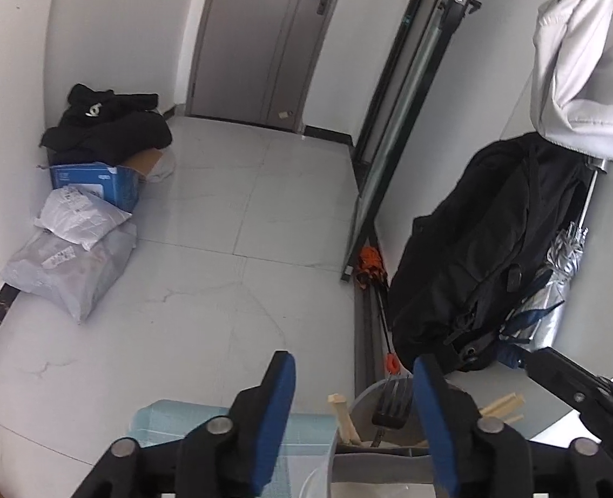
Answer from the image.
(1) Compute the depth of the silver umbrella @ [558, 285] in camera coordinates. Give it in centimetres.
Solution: 35.7 cm
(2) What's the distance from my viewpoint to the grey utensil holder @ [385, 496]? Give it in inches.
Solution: 7.7 in
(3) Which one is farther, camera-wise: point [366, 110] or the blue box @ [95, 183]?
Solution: point [366, 110]
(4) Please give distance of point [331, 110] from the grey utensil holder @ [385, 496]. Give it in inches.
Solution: 93.2 in
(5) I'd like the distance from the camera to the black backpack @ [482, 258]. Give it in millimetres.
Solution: 397 mm
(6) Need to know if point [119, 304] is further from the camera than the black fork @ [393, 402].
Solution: yes
